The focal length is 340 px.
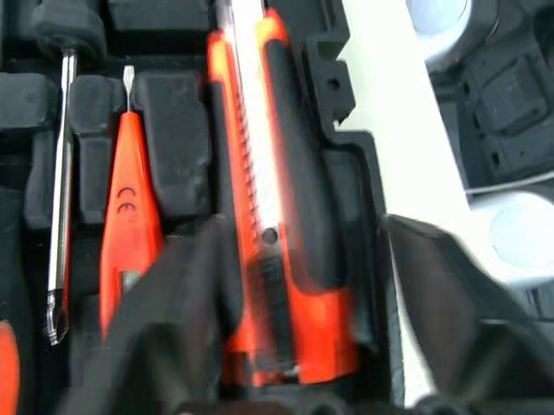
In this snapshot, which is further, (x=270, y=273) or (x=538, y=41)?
(x=538, y=41)

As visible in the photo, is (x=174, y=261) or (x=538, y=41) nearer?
(x=174, y=261)

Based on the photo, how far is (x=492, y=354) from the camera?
2.57 inches

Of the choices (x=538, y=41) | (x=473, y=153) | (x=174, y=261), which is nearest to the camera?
(x=174, y=261)

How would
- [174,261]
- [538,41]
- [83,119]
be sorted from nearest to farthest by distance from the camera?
[174,261]
[83,119]
[538,41]

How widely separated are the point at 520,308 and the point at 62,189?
0.397ft

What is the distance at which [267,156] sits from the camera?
11.2cm

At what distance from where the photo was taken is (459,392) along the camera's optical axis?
7.1cm

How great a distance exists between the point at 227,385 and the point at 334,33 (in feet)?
0.399

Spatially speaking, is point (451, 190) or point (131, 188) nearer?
point (131, 188)

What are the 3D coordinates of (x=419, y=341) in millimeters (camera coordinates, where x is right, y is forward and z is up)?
(37, 89, -35)

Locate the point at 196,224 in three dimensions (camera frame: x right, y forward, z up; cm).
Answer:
(-2.6, 11.3, -0.5)

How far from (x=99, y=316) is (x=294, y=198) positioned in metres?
0.067

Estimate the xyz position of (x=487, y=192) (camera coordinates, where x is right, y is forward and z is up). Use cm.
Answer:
(19.9, 32.3, 1.6)

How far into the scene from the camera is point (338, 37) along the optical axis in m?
0.123

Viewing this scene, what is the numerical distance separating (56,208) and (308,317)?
0.266ft

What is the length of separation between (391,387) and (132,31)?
0.146 metres

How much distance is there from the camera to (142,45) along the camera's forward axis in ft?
0.425

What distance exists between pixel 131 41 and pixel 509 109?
30.3 centimetres

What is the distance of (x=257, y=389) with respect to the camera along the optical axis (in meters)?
0.094

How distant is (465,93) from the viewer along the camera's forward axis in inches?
13.51

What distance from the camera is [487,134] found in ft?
1.064

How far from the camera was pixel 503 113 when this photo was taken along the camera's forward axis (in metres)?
0.298
